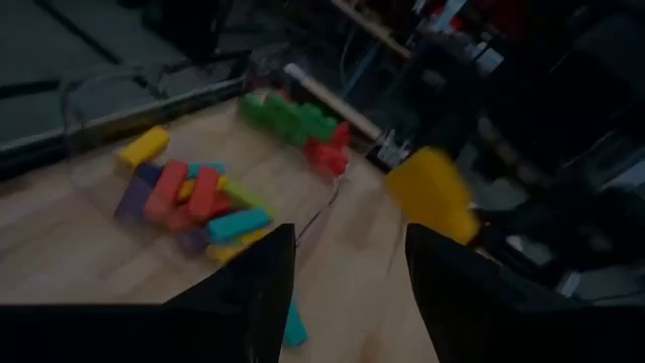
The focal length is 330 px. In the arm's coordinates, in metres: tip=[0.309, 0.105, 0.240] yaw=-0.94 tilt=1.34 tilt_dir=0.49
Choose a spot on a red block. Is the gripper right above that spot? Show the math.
Red block: at (162, 201)
Going straight down, the gripper lands: below the picture
Gap right in the picture ≈ -0.090 m
Gap up in the picture ≈ 0.185 m
Picture right, in the arm's axes = (cos(yaw), sin(yaw)) = (cos(-0.94), sin(-0.94)) = (0.590, -0.808)
Picture up, in the arm's axes = (-sin(yaw), cos(yaw)) = (0.808, 0.590)
Move = gap right × picture right + gap up × picture up = -0.090 × (0.590, -0.808) + 0.185 × (0.808, 0.590) = (0.096, 0.182) m
Goal = tip + move = (0.309, 0.105) + (0.096, 0.182) = (0.405, 0.287) m
Distance to move = √(0.096² + 0.182²) = 0.206 m
Lined up (within 0.02 m)? 0.206 ≥ 0.02, so no
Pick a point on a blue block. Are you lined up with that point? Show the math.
Blue block: at (238, 223)
Going straight down, the gripper lands: below the picture
Gap right in the picture ≈ -0.010 m
Gap up in the picture ≈ 0.194 m
Picture right, in the arm's axes = (cos(yaw), sin(yaw)) = (cos(-0.94), sin(-0.94)) = (0.590, -0.808)
Picture up, in the arm's axes = (-sin(yaw), cos(yaw)) = (0.808, 0.590)
Move = gap right × picture right + gap up × picture up = -0.010 × (0.590, -0.808) + 0.194 × (0.808, 0.590) = (0.151, 0.123) m
Goal = tip + move = (0.309, 0.105) + (0.151, 0.123) = (0.460, 0.228) m
Distance to move = √(0.151² + 0.123²) = 0.195 m
Lined up (within 0.02 m)? 0.195 ≥ 0.02, so no
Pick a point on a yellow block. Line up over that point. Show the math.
Yellow block: at (428, 190)
Going straight down, the gripper lands: below the picture
Gap right in the picture ≈ 0.063 m
Gap up in the picture ≈ 0.080 m
Picture right, in the arm's axes = (cos(yaw), sin(yaw)) = (cos(-0.94), sin(-0.94)) = (0.590, -0.808)
Picture up, in the arm's axes = (-sin(yaw), cos(yaw)) = (0.808, 0.590)
Move = gap right × picture right + gap up × picture up = 0.063 × (0.590, -0.808) + 0.080 × (0.808, 0.590) = (0.102, -0.004) m
Goal = tip + move = (0.309, 0.105) + (0.102, -0.004) = (0.411, 0.101) m
Distance to move = √(0.102² + (-0.004)²) = 0.102 m
Lined up before the move (within 0.02 m)? 0.102 ≥ 0.02, so no
